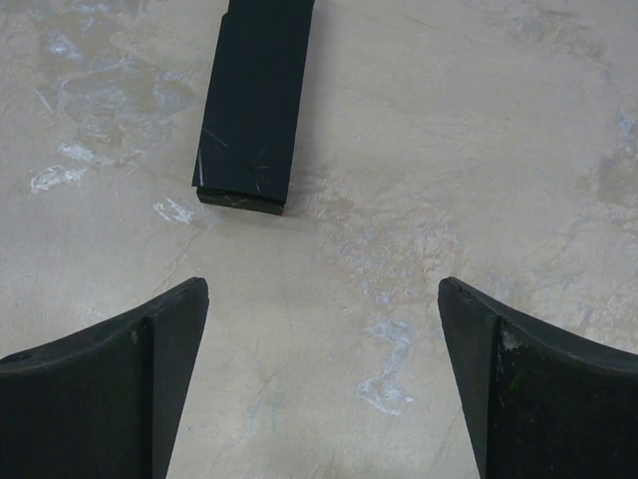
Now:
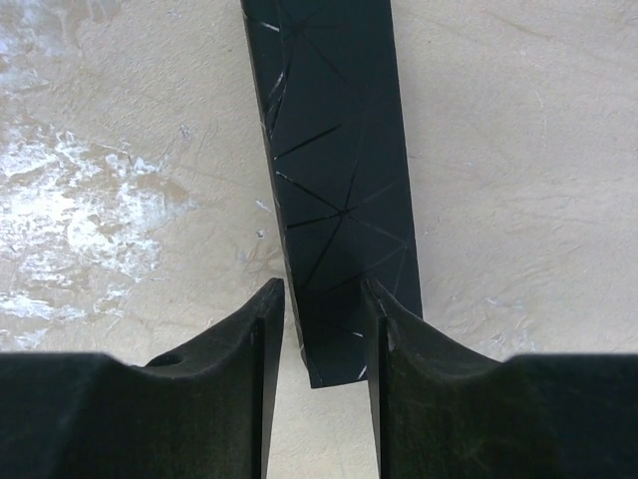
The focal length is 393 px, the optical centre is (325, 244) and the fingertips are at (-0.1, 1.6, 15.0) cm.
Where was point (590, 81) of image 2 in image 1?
[473, 55]
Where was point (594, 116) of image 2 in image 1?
[479, 76]
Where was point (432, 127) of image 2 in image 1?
[359, 71]
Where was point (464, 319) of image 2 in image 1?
[392, 207]
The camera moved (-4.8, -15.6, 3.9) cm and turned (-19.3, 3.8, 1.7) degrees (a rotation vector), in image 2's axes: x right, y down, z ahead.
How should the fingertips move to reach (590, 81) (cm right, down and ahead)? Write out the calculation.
Match in image 1: (473, 55)
Lens distortion: small
Without the rotation = (473, 55) rotated by (19.3, -3.8, -1.7) degrees = (470, -146)
Disparity in y = -146 - 81 = -227 px
Pixels from centre = -146 - 244 = -390 px
Depth = (focal length × move down - pixels from centre × move ahead) / disparity = (393 × (-15.6) - (-390) × 3.9) / (-227) = (-6130.8 - (-1521)) / (-227) = -4609.8 / (-227) = 20.3 cm
Right of the camera ≈ 13.9 cm
Down from the camera ≈ -8.6 cm
Offset = (right, down, depth) - fingertips = (13.9, -8.6, 20.3) - (-0.1, 1.6, 15.0) = (14.0, -10.2, 5.3) cm
Would the fingertips close on that exact spot? no
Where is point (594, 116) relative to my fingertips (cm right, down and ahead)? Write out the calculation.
Match in image 1: (479, 76)
Lens distortion: small
Without the rotation = (479, 76) rotated by (19.3, -3.8, -1.7) degrees = (474, -113)
Disparity in y = -113 - 116 = -229 px
Pixels from centre = -113 - 244 = -357 px
Depth = (focal length × move down - pixels from centre × move ahead) / disparity = (393 × (-15.6) - (-357) × 3.9) / (-229) = (-6130.8 - (-1392.3)) / (-229) = -4738.5 / (-229) = 20.7 cm
Right of the camera ≈ 14.4 cm
Down from the camera ≈ -6.9 cm
Offset = (right, down, depth) - fingertips = (14.4, -6.9, 20.7) - (-0.1, 1.6, 15.0) = (14.5, -8.5, 5.7) cm
Would the fingertips close on that exact spot? no
